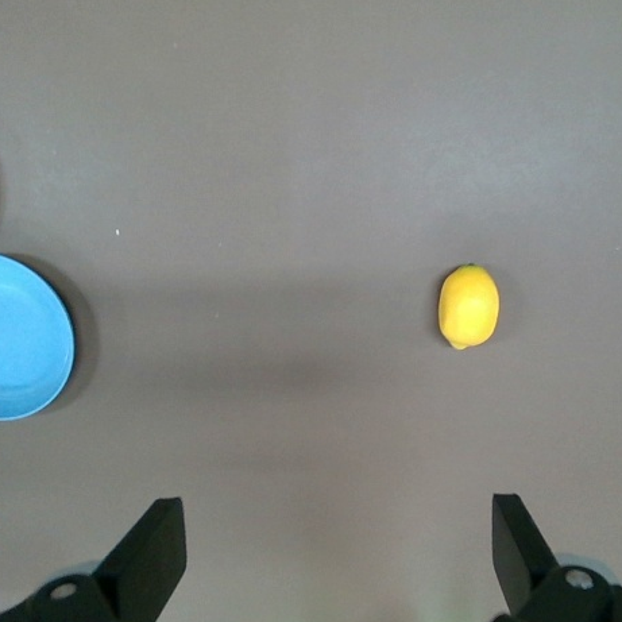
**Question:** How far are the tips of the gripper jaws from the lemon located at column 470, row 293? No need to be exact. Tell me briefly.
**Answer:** It's 39 cm.

